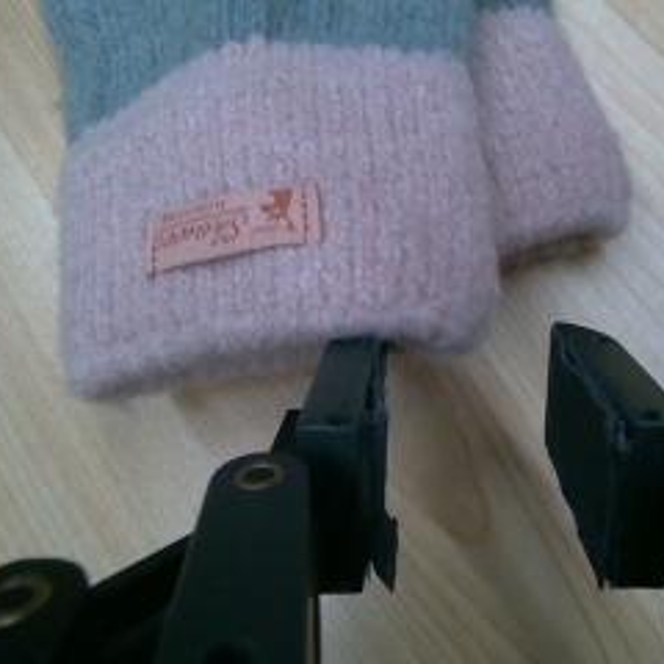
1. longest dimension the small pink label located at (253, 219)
Estimated 3.2 centimetres.
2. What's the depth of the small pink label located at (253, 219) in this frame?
Depth: 10.5 centimetres.
